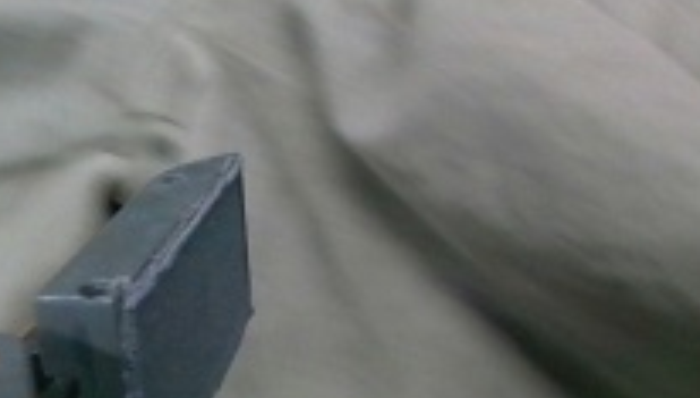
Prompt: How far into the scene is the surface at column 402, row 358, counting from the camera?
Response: 16 centimeters.

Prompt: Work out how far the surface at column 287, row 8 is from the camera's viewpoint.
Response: 20 centimeters.

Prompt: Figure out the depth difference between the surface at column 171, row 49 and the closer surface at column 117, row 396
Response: 13 centimeters.

